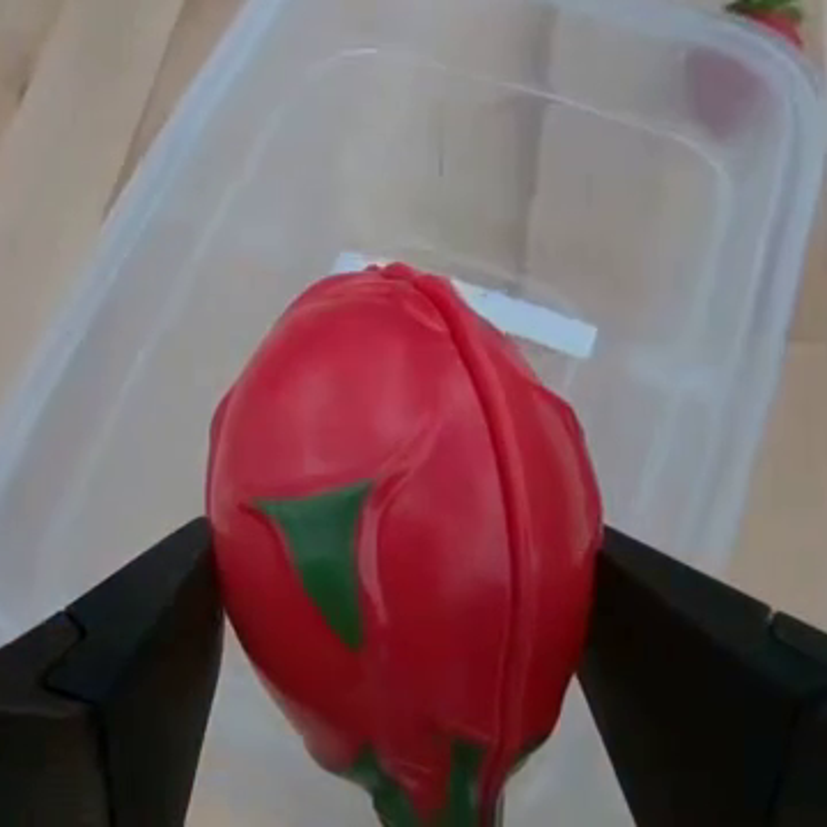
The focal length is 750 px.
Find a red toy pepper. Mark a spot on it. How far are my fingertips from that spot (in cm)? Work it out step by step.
Where the fingertips would meet: pixel (410, 546), depth ≈ 10.9 cm
Red toy pepper: pixel (403, 495), depth ≈ 7.9 cm
Ahead = object depth - fingertip depth = 7.9 - 10.9 = -3.0 cm
Right of the fingertips ≈ -0.4 cm
Down from the fingertips ≈ -1.1 cm
Distance = √(ahead² + right² + down²) = √((-3.0)² + (-0.4)² + (-1.1)²) = 3.2 cm
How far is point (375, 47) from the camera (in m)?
0.266
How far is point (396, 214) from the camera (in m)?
0.241
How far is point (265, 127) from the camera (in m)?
0.256
